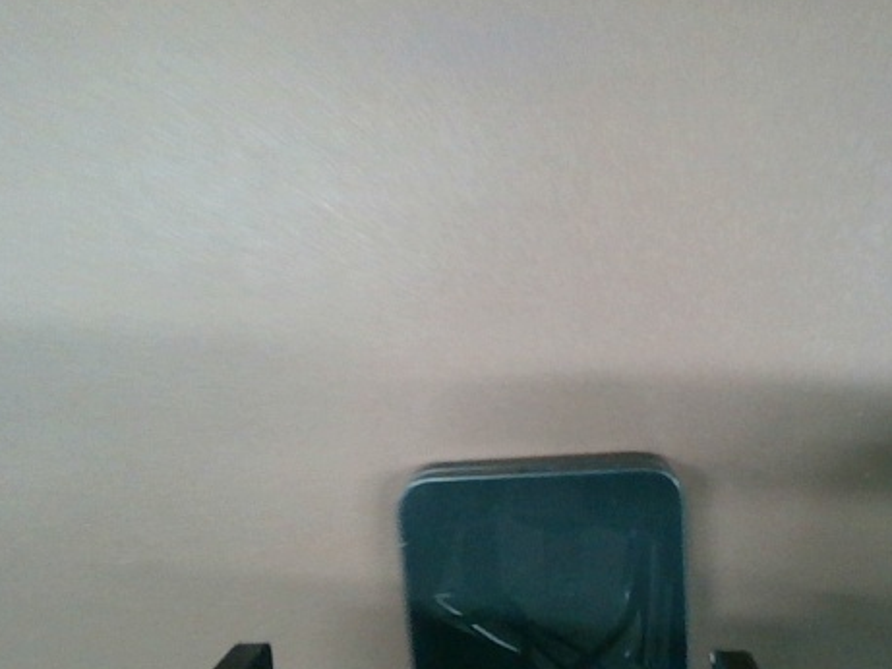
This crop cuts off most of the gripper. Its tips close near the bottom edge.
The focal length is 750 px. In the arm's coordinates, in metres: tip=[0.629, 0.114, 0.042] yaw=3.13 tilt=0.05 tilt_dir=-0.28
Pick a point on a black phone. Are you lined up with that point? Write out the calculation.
Black phone: pixel (544, 613)
Going straight down, the gripper lands at: (512, 609)
Error right in the picture ~ 0.008 m
Error up in the picture ~ -0.001 m
Picture right, in the arm's axes = (cos(yaw), sin(yaw)) = (cos(3.13), sin(3.13)) = (-1.000, 0.012)
Picture up, in the arm's axes = (-sin(yaw), cos(yaw)) = (-0.012, -1.000)
Move = error right * picture right + error up * picture up = 0.008 * (-1.000, 0.012) + (-0.001) * (-0.012, -1.000) = (-0.008, 0.001) m
Target = tip + move = (0.629, 0.114) + (-0.008, 0.001) = (0.621, 0.115) m
Length of the move = sqrt((-0.008)**2 + 0.001**2) = 0.008 m
Lined up (within 0.02 m)? 0.008 < 0.02, so yes
